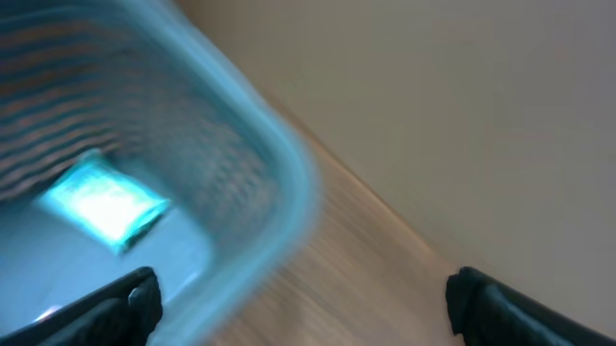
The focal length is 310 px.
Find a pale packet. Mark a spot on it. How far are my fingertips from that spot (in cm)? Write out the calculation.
Where the fingertips would meet: at (305, 284), depth ≈ 9.5 cm
Pale packet: at (101, 204), depth ≈ 37.9 cm
Ahead = object depth - fingertip depth = 37.9 - 9.5 = 28.4 cm
Right of the fingertips ≈ -25.3 cm
Down from the fingertips ≈ 0.4 cm
Straight-line distance = √(ahead² + right² + down²) = √(28.4² + (-25.3)² + 0.4²) = 38.0 cm
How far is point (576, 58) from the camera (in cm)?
31.7
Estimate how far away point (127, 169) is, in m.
0.42
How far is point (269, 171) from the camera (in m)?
0.28
